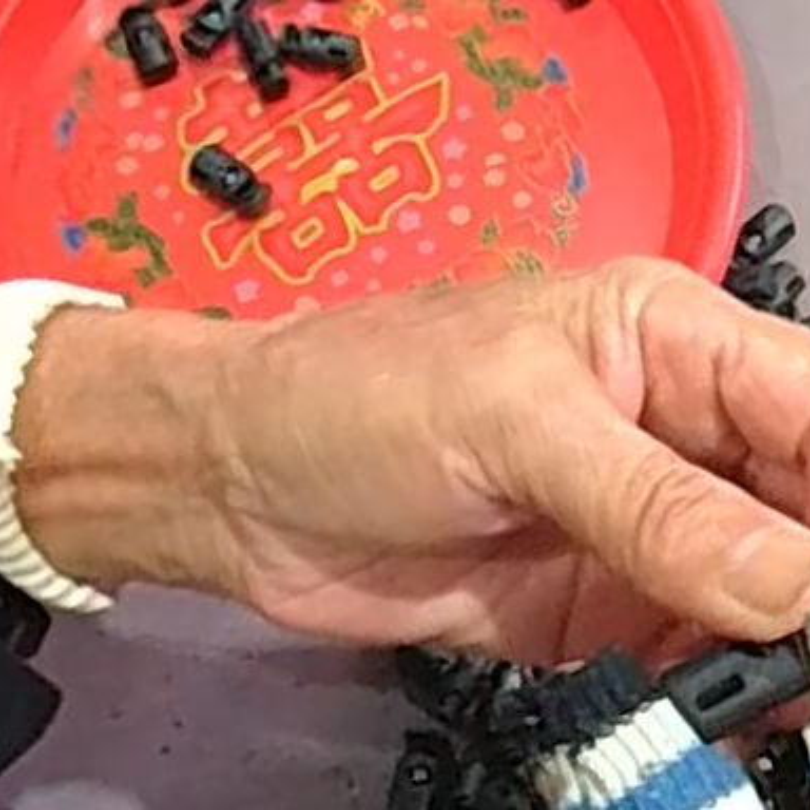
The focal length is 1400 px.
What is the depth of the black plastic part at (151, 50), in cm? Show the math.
Opposite edges: (130, 5), (164, 82)
Real size ~ 2.8 cm
Size in the image = sqrt((164 - 130)**2 + (82 - 5)**2) = 84 px
Distance from the camera = focal length * real size / size in the image = 1400 * 2.8 / 84 = 46.7 cm
